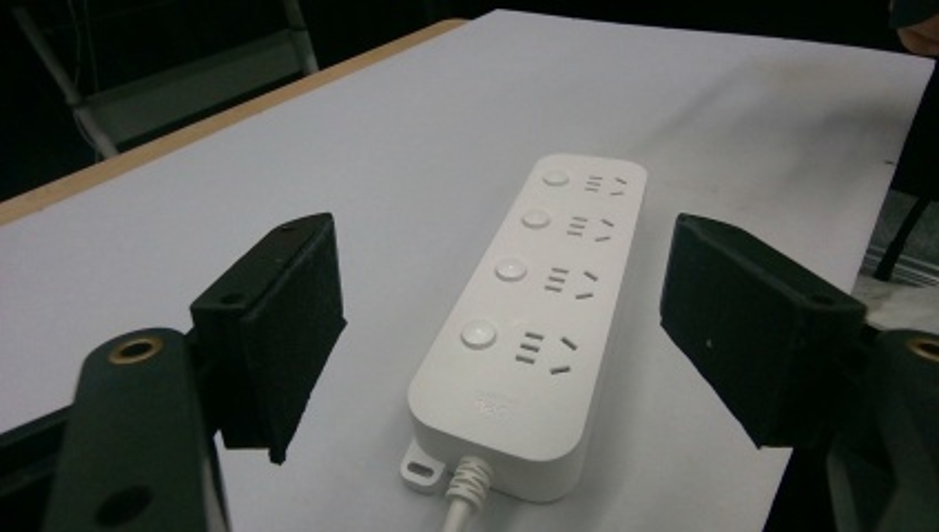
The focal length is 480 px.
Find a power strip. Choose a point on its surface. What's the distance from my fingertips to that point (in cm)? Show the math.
Where the fingertips would meet: pixel (490, 245), depth ≈ 10.8 cm
Power strip: pixel (521, 322), depth ≈ 20.7 cm
Forward = object depth - fingertip depth = 20.7 - 10.8 = 9.9 cm
Right of the fingertips ≈ 1.8 cm
Down from the fingertips ≈ 2.9 cm
Total distance = sqrt(forward^2 + right^2 + down^2) = sqrt(9.9^2 + 1.8^2 + 2.9^2) = 10.5 cm
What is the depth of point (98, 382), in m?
0.06
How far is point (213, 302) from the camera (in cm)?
7.2
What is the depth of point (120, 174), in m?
0.45
